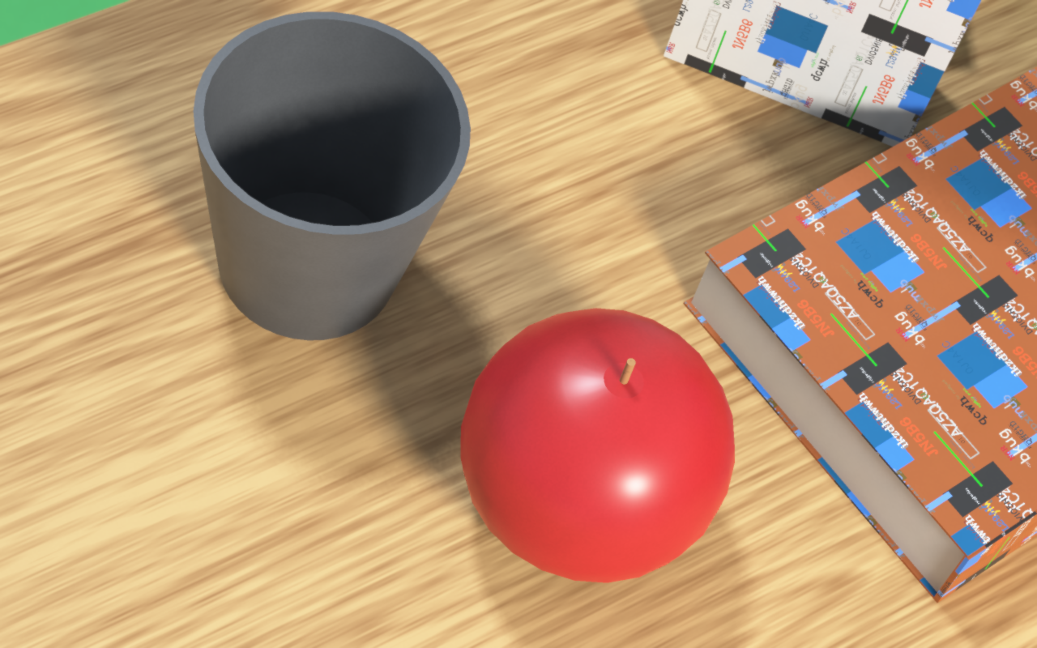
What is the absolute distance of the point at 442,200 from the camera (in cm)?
70.1

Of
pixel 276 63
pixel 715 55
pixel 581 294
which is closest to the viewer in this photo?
pixel 276 63

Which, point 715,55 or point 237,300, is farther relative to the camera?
point 715,55

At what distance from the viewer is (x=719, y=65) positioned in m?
0.835

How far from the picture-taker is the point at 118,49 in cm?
80.3

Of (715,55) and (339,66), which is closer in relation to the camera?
(339,66)

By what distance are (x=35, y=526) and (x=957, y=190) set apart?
12.61 inches

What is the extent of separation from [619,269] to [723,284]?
0.042 m

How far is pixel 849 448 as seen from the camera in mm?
748

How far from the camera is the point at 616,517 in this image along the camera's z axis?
672 mm

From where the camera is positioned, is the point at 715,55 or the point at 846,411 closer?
the point at 846,411

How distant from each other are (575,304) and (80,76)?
0.183m

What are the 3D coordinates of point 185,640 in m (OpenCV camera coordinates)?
(-0.097, 0.092, 0.693)

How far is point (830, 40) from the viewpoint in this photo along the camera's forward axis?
2.646ft

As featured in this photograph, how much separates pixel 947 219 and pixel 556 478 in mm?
191

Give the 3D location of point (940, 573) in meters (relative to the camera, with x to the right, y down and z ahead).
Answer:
(0.131, 0.078, 0.737)

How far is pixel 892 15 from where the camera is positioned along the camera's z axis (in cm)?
78.8

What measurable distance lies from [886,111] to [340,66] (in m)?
0.202

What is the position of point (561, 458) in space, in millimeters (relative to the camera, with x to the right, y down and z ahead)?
(12, 38, 669)

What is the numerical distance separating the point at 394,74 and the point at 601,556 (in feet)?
0.544

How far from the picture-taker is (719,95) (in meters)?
0.837

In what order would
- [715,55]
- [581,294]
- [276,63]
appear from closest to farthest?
[276,63] → [581,294] → [715,55]

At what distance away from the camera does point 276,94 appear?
2.433 feet
